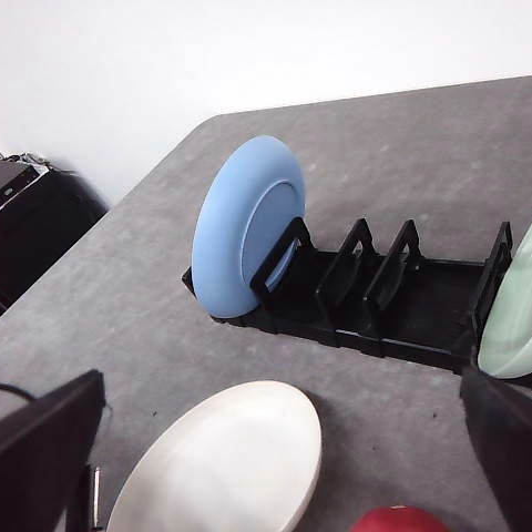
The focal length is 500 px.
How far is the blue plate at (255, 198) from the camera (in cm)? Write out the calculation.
Real span ≈ 18.3 cm
Edges: (202, 306), (285, 146)
Span in pixels = sqrt((285 - 202)^2 + (306 - 146)^2) = 180 px
Depth = focal length * real span / span in pixels = 500 * 18.3 / 180 = 50.8 cm
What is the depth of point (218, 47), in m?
0.964
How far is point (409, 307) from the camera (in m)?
0.496
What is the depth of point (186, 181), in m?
0.946
